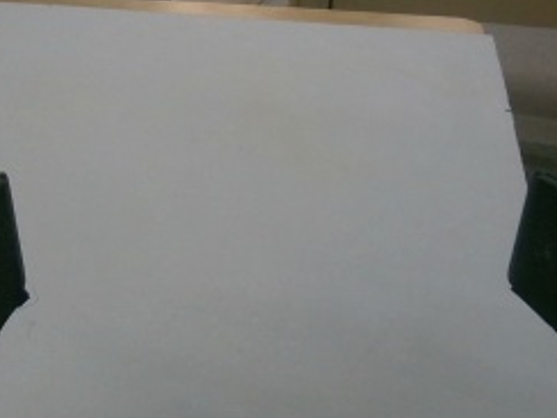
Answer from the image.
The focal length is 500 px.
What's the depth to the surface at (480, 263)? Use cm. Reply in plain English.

The camera is 19.6cm from the surface at (480, 263).

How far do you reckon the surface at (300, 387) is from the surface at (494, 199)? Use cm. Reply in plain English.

Looks like 12.7cm.

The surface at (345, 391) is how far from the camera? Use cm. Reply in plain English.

Its depth is about 15.5cm.

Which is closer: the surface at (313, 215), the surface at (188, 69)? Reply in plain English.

That's the surface at (313, 215).

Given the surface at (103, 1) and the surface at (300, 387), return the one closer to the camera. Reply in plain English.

Closer: the surface at (300, 387)

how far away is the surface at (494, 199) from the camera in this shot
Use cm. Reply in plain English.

Close to 22.7cm.

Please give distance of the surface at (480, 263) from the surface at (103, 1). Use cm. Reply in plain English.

About 50.0cm.

